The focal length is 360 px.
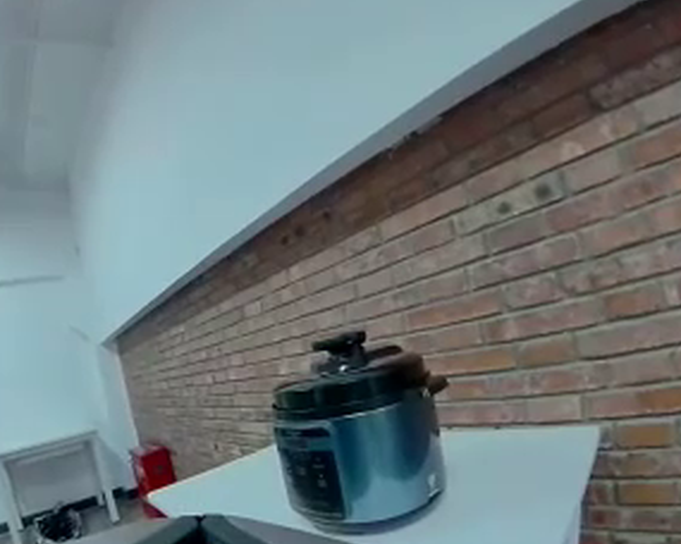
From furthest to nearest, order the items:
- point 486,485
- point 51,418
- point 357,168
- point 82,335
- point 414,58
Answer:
1. point 82,335
2. point 51,418
3. point 357,168
4. point 414,58
5. point 486,485

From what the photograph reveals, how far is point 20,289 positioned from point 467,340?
127.05 inches

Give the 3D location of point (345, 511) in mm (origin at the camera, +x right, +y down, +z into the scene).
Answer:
(26, 312, 429)

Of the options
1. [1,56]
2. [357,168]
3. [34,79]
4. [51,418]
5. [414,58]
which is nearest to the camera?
[414,58]

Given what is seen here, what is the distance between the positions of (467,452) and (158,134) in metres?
1.654

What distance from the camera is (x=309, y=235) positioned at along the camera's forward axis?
1.145 meters

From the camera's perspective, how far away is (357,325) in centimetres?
104.0

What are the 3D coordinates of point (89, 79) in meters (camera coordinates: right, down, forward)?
(-1.616, -1.475, 2.066)

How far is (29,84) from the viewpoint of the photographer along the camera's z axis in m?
1.801

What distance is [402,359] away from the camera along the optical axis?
0.532 meters

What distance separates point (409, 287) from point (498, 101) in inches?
17.98

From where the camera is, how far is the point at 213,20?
1.157 m

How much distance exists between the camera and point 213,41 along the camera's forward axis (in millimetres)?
1172

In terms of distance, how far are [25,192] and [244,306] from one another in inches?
112.30

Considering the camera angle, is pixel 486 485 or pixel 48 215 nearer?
pixel 486 485

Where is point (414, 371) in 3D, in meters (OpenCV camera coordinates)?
(0.109, 0.136, 0.522)

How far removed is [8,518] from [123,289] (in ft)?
6.678

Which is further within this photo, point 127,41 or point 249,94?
point 127,41

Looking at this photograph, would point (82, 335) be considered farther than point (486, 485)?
Yes

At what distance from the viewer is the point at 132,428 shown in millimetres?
2510

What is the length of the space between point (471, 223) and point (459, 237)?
0.040 metres

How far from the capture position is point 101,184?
213.4cm

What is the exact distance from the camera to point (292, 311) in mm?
1205
